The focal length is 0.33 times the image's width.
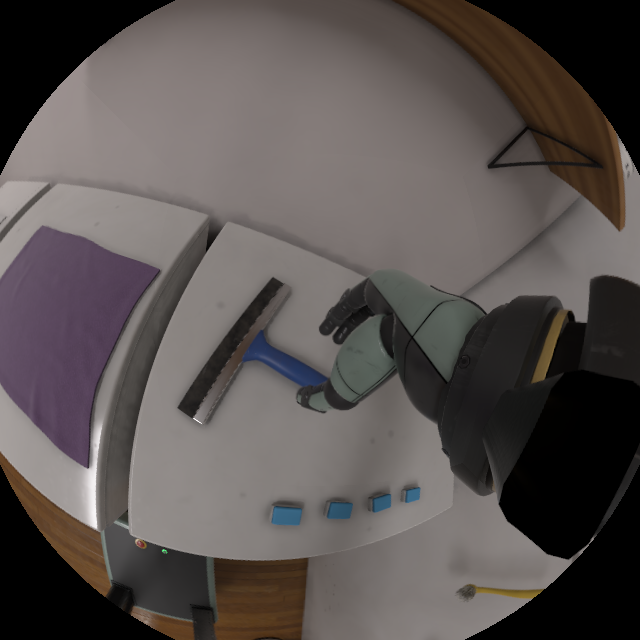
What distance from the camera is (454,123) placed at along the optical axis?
193mm

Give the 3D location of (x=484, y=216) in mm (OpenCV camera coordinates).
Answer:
(367, -231, 331)

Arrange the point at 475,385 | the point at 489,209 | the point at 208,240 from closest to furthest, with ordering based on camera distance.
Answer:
the point at 475,385 → the point at 489,209 → the point at 208,240

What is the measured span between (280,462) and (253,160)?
18.93 inches

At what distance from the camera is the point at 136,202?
0.280 meters

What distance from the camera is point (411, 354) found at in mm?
66

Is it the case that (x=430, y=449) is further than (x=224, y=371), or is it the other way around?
(x=430, y=449)

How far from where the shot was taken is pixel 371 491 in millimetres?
245

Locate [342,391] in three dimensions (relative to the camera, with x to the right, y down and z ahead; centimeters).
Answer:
(1.1, 3.6, 10.2)

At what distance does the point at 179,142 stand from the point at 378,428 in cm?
64.0

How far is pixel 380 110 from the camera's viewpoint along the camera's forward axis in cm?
20.8

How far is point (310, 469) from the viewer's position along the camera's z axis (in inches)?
9.12

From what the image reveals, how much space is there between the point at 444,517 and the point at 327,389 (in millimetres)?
618

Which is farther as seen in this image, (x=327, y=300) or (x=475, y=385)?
(x=327, y=300)

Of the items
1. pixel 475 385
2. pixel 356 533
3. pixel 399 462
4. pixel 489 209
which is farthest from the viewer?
pixel 489 209

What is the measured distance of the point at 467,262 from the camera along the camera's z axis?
448 mm

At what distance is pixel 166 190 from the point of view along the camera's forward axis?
32.2 cm

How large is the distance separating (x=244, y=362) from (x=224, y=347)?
1.30 inches

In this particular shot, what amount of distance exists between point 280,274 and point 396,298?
0.307 m

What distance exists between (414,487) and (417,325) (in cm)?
38.1

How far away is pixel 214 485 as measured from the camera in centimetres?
17.0

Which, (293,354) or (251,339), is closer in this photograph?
(251,339)

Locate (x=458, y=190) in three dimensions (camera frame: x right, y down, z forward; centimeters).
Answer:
(27.5, -25.7, 30.1)
